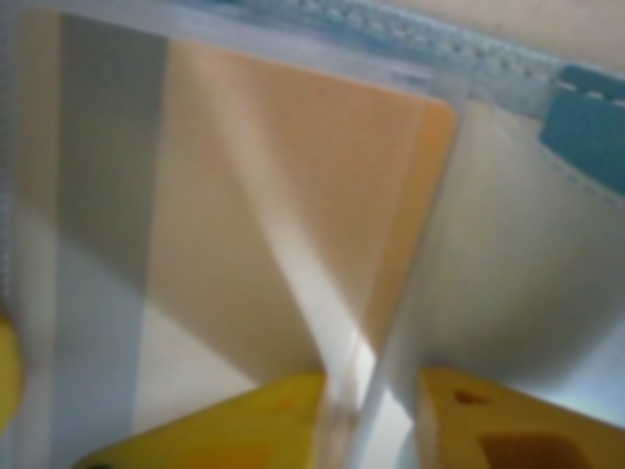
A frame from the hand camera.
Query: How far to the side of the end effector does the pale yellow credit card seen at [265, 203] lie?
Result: 1.5 cm left
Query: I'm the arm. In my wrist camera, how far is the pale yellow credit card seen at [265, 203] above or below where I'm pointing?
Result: 3.2 cm up
